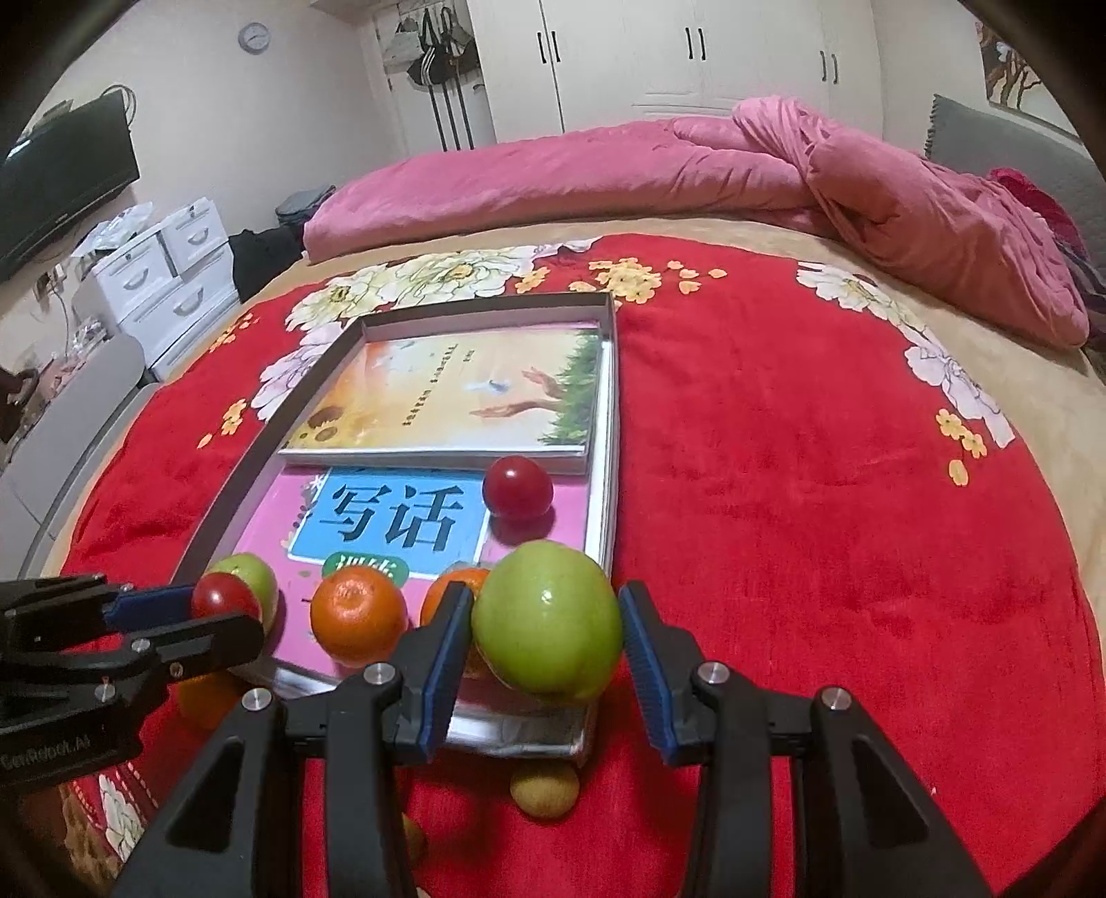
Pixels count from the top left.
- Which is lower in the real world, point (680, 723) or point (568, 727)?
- point (568, 727)
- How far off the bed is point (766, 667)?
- 0.0 cm
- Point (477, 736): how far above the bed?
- 2.9 cm
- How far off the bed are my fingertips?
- 3.8 cm
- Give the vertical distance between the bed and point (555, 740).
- 3.1 cm
